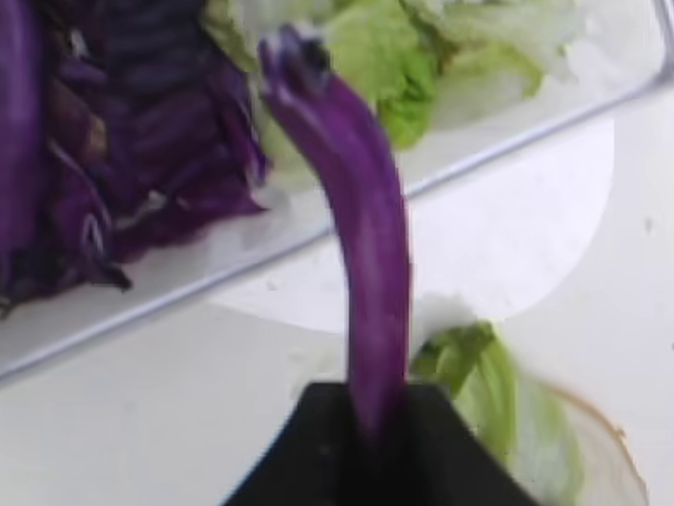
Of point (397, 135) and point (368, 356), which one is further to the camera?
point (397, 135)

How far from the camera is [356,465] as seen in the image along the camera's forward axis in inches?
4.41

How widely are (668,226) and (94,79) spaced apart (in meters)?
0.163

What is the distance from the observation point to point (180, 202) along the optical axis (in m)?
0.198

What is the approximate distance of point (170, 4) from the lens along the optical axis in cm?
18.0

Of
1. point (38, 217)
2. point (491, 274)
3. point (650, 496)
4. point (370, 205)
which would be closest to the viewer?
point (370, 205)

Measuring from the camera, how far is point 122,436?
0.233 meters

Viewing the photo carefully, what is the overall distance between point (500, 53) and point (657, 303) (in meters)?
0.098

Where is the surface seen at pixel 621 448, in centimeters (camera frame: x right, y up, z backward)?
(8.5, -5.8, -24.8)

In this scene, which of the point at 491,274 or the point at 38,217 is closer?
the point at 38,217

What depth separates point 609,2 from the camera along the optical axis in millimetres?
209

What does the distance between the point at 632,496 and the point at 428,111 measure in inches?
5.30

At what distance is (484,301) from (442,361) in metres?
0.028

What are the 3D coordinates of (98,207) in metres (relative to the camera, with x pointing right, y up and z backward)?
(-0.052, 0.010, -0.186)

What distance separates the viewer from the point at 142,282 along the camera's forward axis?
0.192m

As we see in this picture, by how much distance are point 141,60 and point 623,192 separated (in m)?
0.138

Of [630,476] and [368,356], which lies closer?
[368,356]

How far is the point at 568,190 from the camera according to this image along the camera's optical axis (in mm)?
235

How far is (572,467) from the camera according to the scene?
22.5cm

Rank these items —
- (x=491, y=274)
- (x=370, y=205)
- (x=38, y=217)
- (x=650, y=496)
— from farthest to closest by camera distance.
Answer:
(x=650, y=496), (x=491, y=274), (x=38, y=217), (x=370, y=205)

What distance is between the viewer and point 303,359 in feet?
0.773

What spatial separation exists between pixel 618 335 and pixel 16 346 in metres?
0.167

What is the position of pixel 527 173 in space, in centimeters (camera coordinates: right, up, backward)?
(5.3, 2.2, -23.1)
